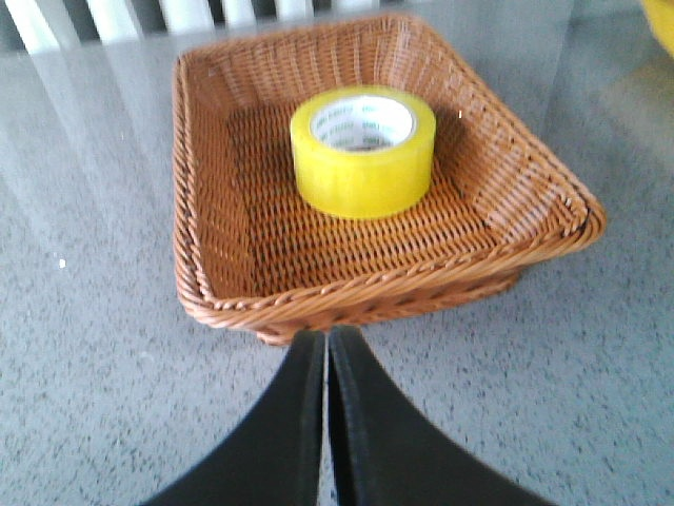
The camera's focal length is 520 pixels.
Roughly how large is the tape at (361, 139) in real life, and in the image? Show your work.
Actual size ≈ 10.2 cm
Opposite edges: (293, 152), (432, 152)
Apparent size = 432 − 293 = 139 px
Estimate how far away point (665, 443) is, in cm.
26.3
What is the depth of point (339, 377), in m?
0.090
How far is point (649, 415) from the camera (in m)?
0.274
